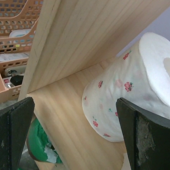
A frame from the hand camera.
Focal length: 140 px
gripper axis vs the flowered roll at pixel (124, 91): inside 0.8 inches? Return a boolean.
false

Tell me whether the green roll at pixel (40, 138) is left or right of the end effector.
left

